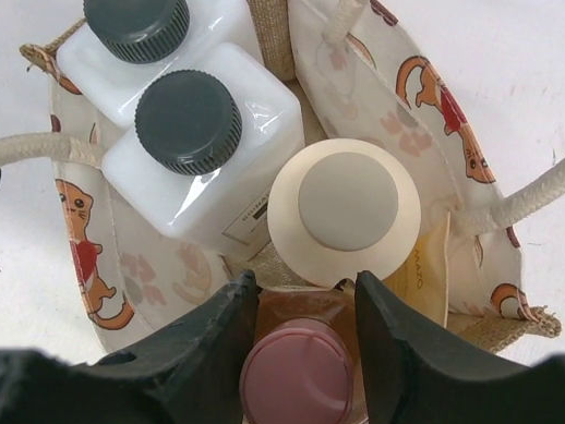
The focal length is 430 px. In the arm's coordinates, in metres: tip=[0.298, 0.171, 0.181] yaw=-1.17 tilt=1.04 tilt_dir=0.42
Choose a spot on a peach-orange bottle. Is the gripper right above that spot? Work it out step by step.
Peach-orange bottle: at (298, 385)
Going straight down, the gripper lands at: (306, 280)
Offset right in the image ≈ 0.000 m
Offset up in the image ≈ -0.029 m
Image right, in the arm's axes = (cos(yaw), sin(yaw)) = (cos(-1.17), sin(-1.17)) = (0.390, -0.921)
Image up, in the arm's axes = (-sin(yaw), cos(yaw)) = (0.921, 0.390)
Move = offset right × image right + offset up × image up = 0.000 × (0.390, -0.921) + (-0.029) × (0.921, 0.390) = (-0.027, -0.011) m
Target = tip + move = (0.298, 0.171) + (-0.027, -0.011) = (0.271, 0.160) m
Length of the move = √((-0.027)² + (-0.011)²) = 0.029 m
Lined up (within 0.02 m)? 0.029 ≥ 0.02, so no
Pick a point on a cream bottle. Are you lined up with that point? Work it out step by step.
Cream bottle: at (345, 212)
Going straight down, the gripper lands at: (306, 280)
Offset right in the image ≈ 0.014 m
Offset up in the image ≈ 0.026 m
Image right, in the arm's axes = (cos(yaw), sin(yaw)) = (cos(-1.17), sin(-1.17)) = (0.390, -0.921)
Image up, in the arm's axes = (-sin(yaw), cos(yaw)) = (0.921, 0.390)
Move = offset right × image right + offset up × image up = 0.014 × (0.390, -0.921) + 0.026 × (0.921, 0.390) = (0.029, -0.003) m
Target = tip + move = (0.298, 0.171) + (0.029, -0.003) = (0.327, 0.168) m
Length of the move = √(0.029² + (-0.003)²) = 0.029 m
Lined up (within 0.02 m)? 0.029 ≥ 0.02, so no
